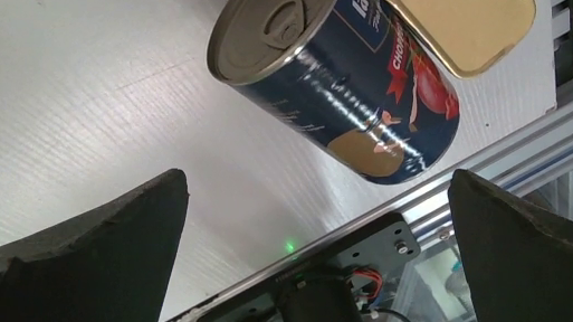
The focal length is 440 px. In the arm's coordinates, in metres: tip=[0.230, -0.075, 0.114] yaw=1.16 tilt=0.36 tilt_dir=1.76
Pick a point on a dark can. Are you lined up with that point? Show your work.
Dark can: pixel (331, 77)
Spot straight below the gripper: (289, 110)
Offset right in the picture ≈ 0.016 m
Offset up in the picture ≈ 0.015 m
Picture right, in the arm's axes = (cos(yaw), sin(yaw)) = (cos(1.16), sin(1.16)) = (0.399, 0.917)
Picture up, in the arm's axes = (-sin(yaw), cos(yaw)) = (-0.917, 0.399)
Move = offset right × picture right + offset up × picture up = 0.016 × (0.399, 0.917) + 0.015 × (-0.917, 0.399) = (-0.007, 0.021) m
New position = tip + move = (0.230, -0.075) + (-0.007, 0.021) = (0.223, -0.054) m
Distance to move = √((-0.007)² + 0.021²) = 0.022 m
Lined up (within 0.02 m)? 0.022 ≥ 0.02, so no
